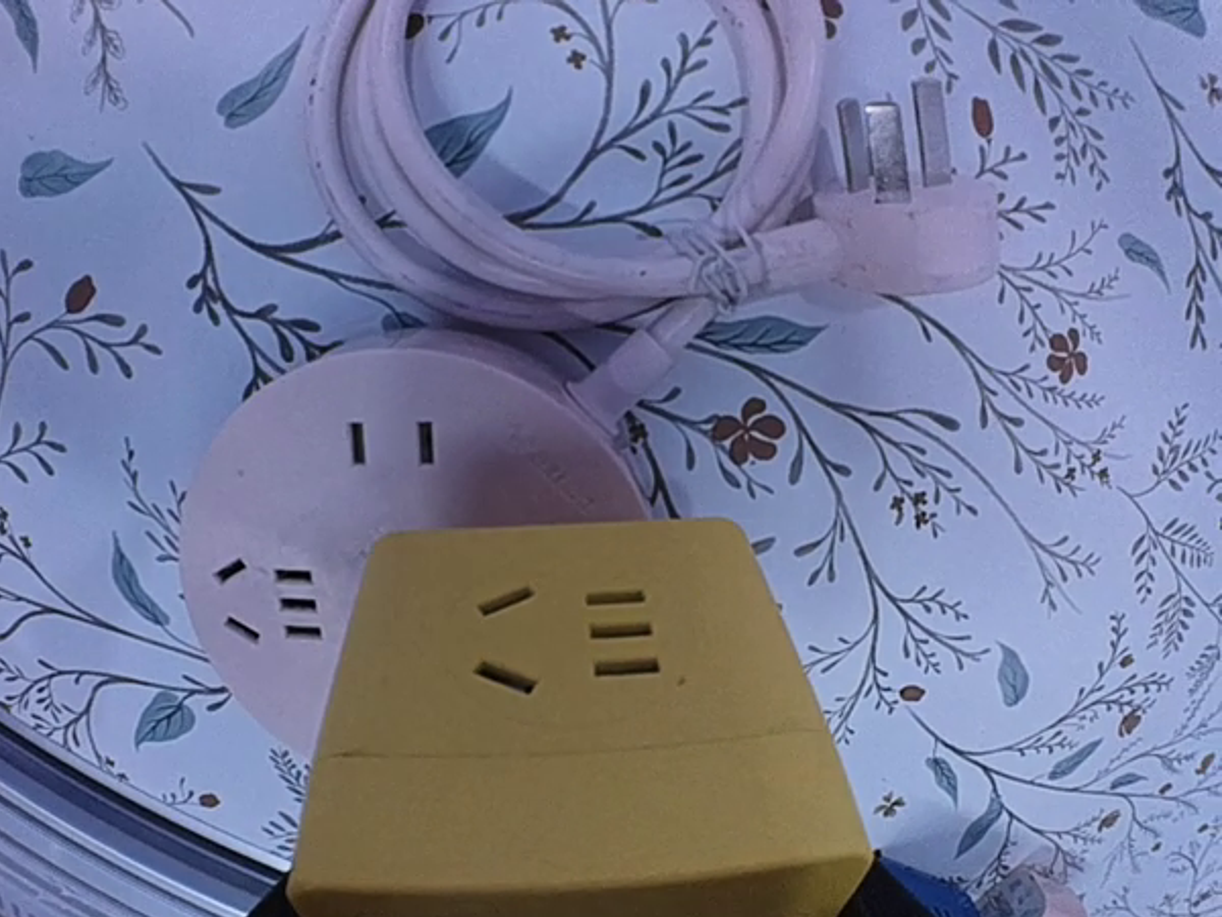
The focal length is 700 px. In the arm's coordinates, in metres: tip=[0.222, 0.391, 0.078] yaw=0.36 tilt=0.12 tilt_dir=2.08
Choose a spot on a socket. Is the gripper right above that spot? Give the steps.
Socket: pixel (428, 428)
Spot straight below the gripper: (583, 611)
Error right in the picture ≈ -0.026 m
Error up in the picture ≈ 0.053 m
Picture right, in the arm's axes = (cos(yaw), sin(yaw)) = (cos(0.36), sin(0.36)) = (0.936, 0.352)
Picture up, in the arm's axes = (-sin(yaw), cos(yaw)) = (-0.352, 0.936)
Move = error right × picture right + error up × picture up = -0.026 × (0.936, 0.352) + 0.053 × (-0.352, 0.936) = (-0.043, 0.040) m
New position = tip + move = (0.222, 0.391) + (-0.043, 0.040) = (0.179, 0.431) m
Distance to move = √((-0.043)² + 0.040²) = 0.059 m
Lined up (within 0.02 m)? 0.059 ≥ 0.02, so no
